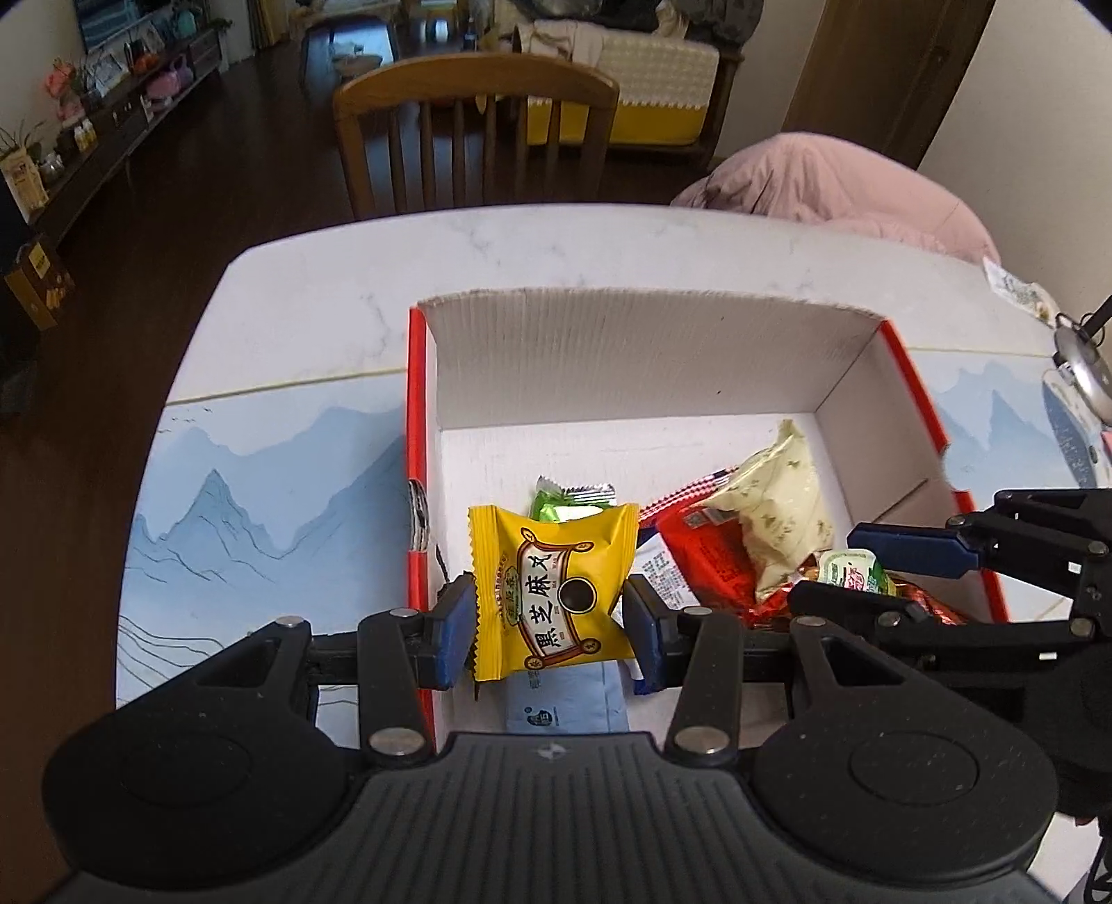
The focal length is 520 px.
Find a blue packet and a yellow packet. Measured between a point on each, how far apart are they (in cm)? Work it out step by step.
Blue packet: pixel (569, 698), depth ≈ 21.7 cm
Yellow packet: pixel (550, 578), depth ≈ 14.5 cm
Gap in the image plane ≈ 7.3 cm
Depth gap = 21.7 − 14.5 = 7.2 cm
Distance = √(gap in the image plane² + depth gap²) = √(7.3² + 7.2²) = 10.3 cm
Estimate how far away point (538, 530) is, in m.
0.154
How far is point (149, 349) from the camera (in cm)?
123.5
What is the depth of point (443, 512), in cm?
27.6
